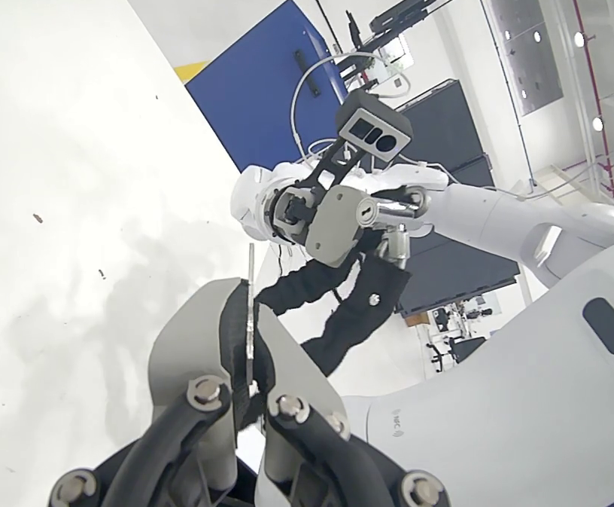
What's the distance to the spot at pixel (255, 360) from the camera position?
10.7 centimetres.
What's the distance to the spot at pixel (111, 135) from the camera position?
48.5 centimetres.
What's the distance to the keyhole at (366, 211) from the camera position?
27.3 centimetres.
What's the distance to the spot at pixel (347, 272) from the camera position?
28.9 centimetres.
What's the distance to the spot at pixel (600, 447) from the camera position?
32.1 centimetres.
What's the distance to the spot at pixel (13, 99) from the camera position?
36.0 centimetres.
